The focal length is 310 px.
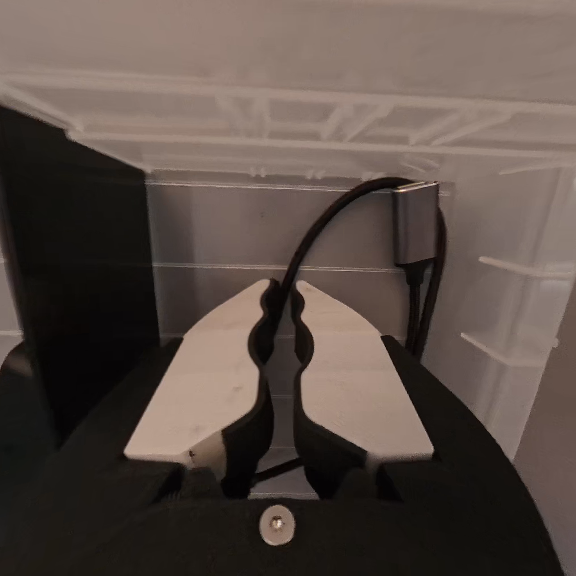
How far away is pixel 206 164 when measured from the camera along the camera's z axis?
0.120 meters

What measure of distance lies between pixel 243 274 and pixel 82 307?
6.9cm

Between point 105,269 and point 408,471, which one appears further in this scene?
point 105,269

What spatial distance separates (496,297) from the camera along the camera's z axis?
0.376 feet

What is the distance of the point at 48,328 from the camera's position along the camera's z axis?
74 mm

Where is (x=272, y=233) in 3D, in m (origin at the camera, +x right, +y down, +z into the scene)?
(-0.007, -0.023, 0.141)

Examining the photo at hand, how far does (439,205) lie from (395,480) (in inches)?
4.66

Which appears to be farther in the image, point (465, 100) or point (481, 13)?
point (465, 100)

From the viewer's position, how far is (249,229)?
0.140 meters

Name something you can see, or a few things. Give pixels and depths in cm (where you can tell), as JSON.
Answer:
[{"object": "black divider", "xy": [70, 276], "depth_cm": 8.3}, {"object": "grey metal plug", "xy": [414, 225], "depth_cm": 12.8}, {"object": "thin black cable", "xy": [312, 233]}, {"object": "clear plastic bin", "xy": [277, 101]}]

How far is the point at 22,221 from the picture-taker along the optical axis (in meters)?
0.067

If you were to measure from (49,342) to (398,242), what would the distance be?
0.122 metres

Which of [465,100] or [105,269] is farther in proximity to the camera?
[105,269]

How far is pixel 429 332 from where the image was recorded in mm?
157

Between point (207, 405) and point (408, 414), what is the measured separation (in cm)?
4.7

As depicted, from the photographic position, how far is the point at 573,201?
95 millimetres

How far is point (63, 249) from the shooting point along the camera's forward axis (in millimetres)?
79

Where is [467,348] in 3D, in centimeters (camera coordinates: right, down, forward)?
(7.4, 2.5, 12.8)
